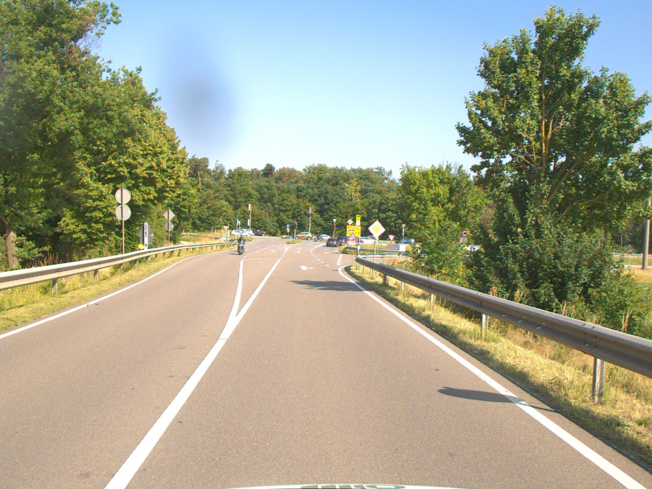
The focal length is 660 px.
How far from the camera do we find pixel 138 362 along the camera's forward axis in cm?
812

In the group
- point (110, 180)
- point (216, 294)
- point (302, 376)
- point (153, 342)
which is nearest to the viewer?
point (302, 376)

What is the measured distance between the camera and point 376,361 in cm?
845

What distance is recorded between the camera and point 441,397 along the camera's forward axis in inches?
261

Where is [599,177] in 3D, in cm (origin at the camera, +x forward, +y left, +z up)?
(1587, -656, 152)

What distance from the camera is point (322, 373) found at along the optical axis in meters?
7.65

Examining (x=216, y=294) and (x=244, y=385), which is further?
(x=216, y=294)

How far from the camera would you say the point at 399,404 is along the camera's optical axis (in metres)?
6.27

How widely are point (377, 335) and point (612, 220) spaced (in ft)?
28.6

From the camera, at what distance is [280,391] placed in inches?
262

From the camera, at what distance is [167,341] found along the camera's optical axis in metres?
9.85

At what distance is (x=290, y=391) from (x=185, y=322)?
5680 mm

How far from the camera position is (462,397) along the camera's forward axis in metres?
6.65

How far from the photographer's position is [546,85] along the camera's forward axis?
17312mm

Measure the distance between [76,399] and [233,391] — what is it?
150 centimetres

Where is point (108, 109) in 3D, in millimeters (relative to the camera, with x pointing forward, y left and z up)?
(19493, 6470, 3827)

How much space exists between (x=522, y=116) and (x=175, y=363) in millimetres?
11538

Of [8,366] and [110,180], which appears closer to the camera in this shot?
[8,366]

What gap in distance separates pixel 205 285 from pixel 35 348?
39.9 feet

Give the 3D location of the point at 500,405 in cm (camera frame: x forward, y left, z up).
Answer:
(633, -167, -147)

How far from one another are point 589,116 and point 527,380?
33.3ft

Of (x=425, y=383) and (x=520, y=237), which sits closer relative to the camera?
(x=425, y=383)

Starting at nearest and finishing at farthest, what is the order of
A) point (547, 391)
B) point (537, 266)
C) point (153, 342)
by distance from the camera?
point (547, 391) → point (153, 342) → point (537, 266)
